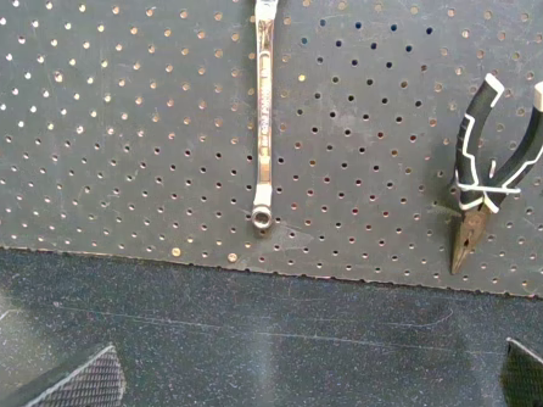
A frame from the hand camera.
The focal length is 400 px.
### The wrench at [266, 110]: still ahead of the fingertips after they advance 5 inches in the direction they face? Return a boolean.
True

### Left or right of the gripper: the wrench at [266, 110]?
Left!

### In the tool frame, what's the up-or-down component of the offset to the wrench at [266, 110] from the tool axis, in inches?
About 0.5 inches up.

